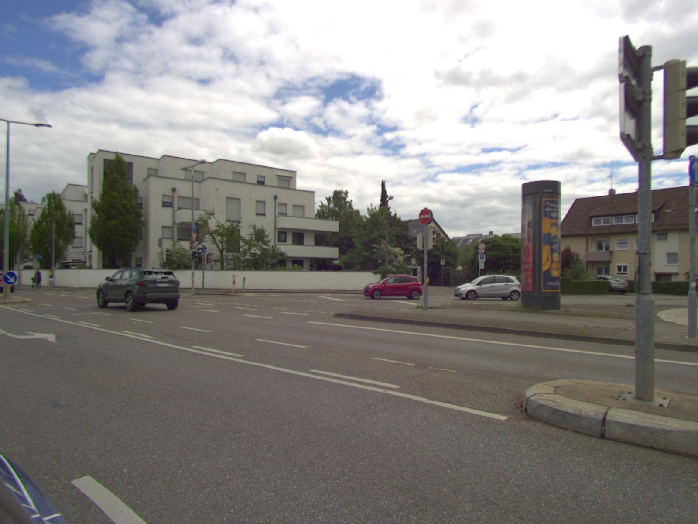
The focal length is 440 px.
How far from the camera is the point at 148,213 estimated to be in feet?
133

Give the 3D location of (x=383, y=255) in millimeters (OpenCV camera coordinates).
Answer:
(2999, -543, 37723)

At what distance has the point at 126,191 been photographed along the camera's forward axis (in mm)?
39756

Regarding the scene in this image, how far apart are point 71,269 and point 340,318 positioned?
44649mm

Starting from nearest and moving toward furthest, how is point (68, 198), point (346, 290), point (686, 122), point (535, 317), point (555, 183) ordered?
point (686, 122)
point (535, 317)
point (555, 183)
point (346, 290)
point (68, 198)

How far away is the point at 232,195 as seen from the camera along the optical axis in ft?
139

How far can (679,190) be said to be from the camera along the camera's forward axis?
4596 centimetres

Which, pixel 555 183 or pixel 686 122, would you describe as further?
pixel 555 183

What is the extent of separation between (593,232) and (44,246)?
200 feet

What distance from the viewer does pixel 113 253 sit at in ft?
128

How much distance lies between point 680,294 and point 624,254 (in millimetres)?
9471

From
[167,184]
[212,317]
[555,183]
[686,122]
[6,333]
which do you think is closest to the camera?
[686,122]

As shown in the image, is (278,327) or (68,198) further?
(68,198)

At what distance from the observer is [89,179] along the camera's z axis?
45.9 meters

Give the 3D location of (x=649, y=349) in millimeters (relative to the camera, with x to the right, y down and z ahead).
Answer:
(6076, 1724, 8624)

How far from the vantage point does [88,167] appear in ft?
151

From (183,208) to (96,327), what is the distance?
32.6 metres

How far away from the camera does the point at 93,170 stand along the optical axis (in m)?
44.9

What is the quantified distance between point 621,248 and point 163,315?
47.7 m

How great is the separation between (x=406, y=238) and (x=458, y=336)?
32607mm

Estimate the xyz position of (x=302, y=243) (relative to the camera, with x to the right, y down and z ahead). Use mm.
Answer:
(-5008, -2008, 47305)

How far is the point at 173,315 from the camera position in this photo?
15.3 metres

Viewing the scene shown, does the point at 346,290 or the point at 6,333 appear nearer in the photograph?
the point at 6,333
